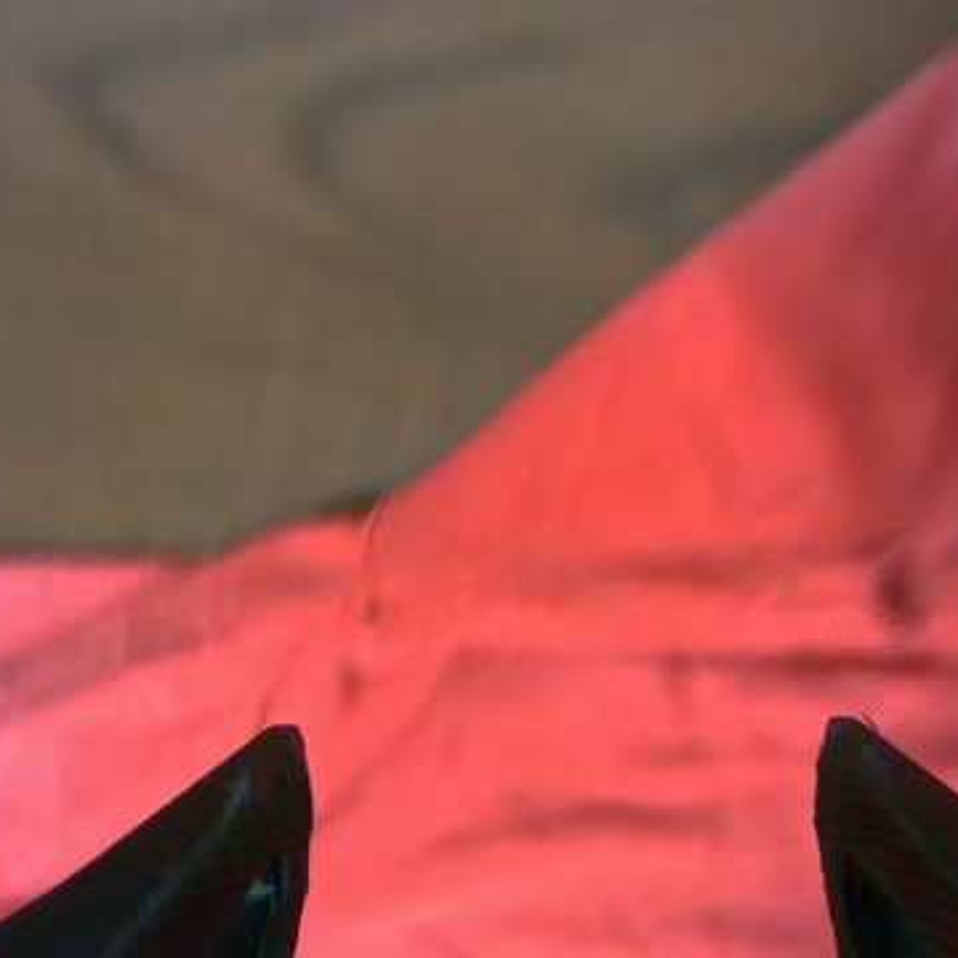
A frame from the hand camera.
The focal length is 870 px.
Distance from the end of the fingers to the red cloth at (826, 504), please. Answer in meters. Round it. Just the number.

0.13

